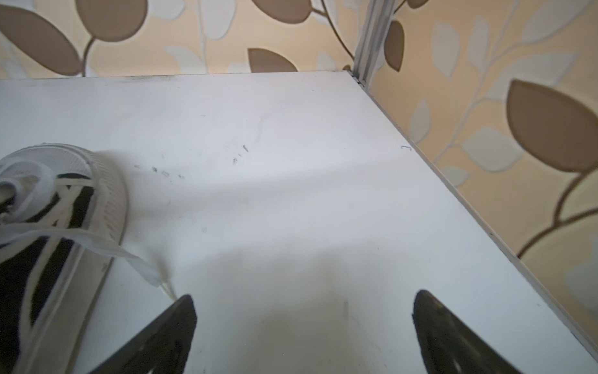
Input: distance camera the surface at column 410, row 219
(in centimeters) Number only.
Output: 23.2
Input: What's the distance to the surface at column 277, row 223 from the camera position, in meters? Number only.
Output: 0.212
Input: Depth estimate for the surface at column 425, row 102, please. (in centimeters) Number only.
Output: 35.1
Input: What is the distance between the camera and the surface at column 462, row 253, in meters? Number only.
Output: 0.213
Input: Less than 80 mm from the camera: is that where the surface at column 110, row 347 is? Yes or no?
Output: No
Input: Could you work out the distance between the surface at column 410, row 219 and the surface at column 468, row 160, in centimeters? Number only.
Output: 14.3
